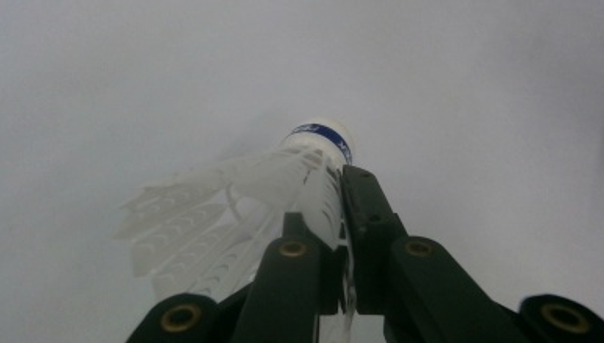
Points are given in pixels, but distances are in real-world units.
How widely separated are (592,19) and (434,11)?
0.514 ft

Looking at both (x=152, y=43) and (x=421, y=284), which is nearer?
(x=421, y=284)

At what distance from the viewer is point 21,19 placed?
0.155 meters

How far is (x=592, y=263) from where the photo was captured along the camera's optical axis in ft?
0.567

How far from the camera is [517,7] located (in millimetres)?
262

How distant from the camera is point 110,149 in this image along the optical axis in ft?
0.457

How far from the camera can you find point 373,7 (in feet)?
0.724

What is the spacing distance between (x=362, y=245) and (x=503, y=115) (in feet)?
0.579

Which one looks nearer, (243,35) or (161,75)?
(161,75)

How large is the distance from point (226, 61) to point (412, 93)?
10.5 cm

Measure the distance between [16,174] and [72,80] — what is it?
47 mm

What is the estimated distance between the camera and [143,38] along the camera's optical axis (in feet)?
0.547

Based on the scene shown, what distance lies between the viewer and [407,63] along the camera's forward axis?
8.06 inches

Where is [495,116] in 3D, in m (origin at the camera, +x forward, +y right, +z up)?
(0.203, 0.116, 0.033)

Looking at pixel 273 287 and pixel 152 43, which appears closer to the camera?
pixel 273 287

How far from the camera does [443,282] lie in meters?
0.061

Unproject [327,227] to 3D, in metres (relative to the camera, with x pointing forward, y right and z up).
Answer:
(0.089, 0.007, -0.015)
